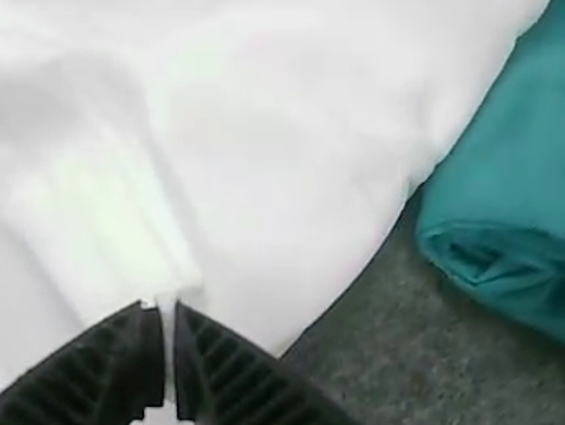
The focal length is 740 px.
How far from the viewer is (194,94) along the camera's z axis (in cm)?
16.4

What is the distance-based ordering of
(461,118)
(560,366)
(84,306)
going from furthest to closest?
1. (560,366)
2. (461,118)
3. (84,306)

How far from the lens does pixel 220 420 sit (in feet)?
0.332

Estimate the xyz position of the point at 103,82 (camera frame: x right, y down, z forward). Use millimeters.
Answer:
(-38, -28, 158)

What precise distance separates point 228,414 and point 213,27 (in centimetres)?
9.5

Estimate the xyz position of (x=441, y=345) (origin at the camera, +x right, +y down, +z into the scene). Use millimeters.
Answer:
(42, 35, 203)

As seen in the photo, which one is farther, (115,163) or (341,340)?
(341,340)

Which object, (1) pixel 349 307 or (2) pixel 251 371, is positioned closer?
(2) pixel 251 371

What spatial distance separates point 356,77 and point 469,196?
0.038 metres

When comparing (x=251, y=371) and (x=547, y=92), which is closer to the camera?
(x=251, y=371)

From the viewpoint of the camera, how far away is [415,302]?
0.200 m

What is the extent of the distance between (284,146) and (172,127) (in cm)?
2.5

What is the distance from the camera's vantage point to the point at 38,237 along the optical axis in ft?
0.519

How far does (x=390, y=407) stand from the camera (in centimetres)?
20.0

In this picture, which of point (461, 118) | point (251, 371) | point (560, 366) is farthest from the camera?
point (560, 366)

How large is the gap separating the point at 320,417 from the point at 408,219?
104mm

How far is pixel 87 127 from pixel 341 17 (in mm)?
62

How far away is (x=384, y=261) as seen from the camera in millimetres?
197

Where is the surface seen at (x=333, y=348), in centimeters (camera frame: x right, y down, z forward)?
(1.3, 3.5, 19.5)

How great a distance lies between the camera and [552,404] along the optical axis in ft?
0.698

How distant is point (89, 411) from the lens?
0.100 m

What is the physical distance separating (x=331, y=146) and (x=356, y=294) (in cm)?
4.5

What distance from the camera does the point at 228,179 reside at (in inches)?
6.45
